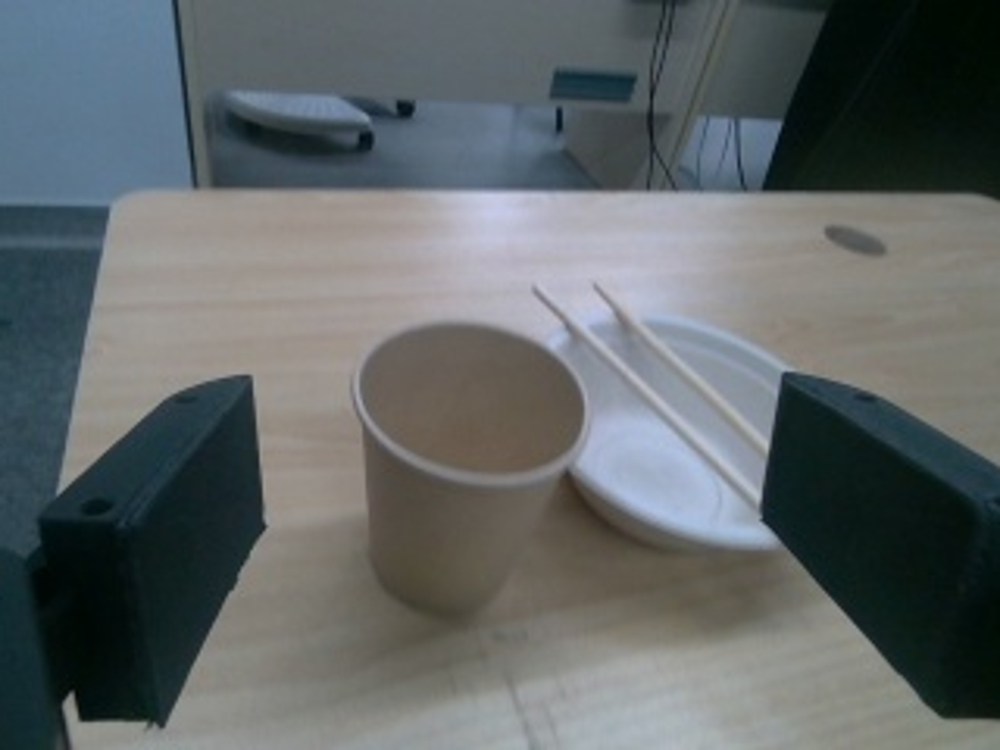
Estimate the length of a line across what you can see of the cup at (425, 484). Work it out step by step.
Real span ≈ 9.7 cm
Edges: (375, 574), (511, 332)
Span in pixels = √((511 − 375)² + (574 − 332)²) = 278 px
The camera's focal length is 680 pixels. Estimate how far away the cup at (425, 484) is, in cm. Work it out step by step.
Depth = focal length × real span ÷ span in pixels = 680 × 9.7 ÷ 278 = 23.7 cm
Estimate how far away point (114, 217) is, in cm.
40.7
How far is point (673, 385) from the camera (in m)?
0.317
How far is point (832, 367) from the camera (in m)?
0.392
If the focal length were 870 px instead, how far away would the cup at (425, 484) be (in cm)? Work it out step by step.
Depth = focal length × real span ÷ span in pixels = 870 × 9.7 ÷ 278 = 30.4 cm
